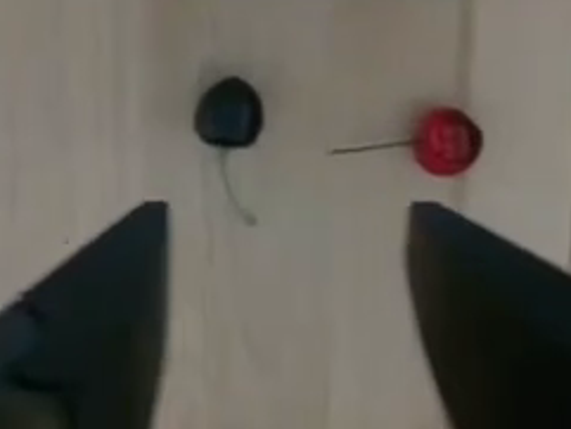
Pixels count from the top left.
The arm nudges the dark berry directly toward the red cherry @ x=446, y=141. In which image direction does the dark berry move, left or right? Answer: Right.
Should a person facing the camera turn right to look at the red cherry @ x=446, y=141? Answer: No.
